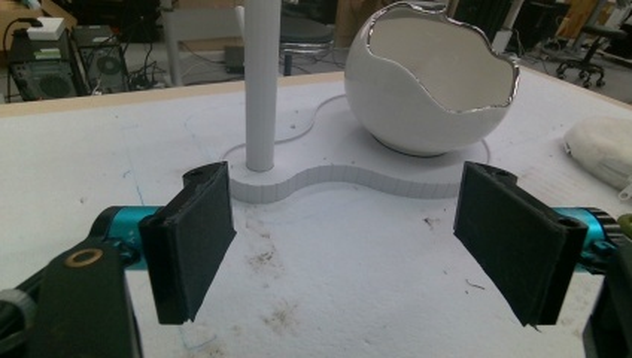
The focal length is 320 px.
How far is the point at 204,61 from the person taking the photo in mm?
2180

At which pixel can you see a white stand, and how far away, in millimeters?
(358,179), 256 millimeters

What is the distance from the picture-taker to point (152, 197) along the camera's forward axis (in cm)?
21.7

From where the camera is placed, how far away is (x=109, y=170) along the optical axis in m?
0.23

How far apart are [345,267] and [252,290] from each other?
55 mm

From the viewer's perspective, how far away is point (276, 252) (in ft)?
0.64

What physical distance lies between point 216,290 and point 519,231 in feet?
0.47

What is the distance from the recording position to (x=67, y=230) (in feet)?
0.61

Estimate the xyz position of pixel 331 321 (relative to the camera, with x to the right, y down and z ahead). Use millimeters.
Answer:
(8, 72, 164)

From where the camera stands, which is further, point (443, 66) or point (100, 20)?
point (100, 20)

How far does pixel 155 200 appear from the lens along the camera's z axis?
216 mm

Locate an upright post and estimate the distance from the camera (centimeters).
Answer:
(261, 82), 19.7 centimeters

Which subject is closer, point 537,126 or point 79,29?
point 537,126

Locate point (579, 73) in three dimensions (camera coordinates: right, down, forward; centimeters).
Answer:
(254.4, -102.0, 310.7)

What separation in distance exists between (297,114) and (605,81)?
159.79 inches

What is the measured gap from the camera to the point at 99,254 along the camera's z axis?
6.2 centimetres

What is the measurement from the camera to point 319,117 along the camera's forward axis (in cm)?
31.4

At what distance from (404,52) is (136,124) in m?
0.26

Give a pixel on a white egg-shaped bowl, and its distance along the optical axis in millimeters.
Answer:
(433, 82), 317 millimeters
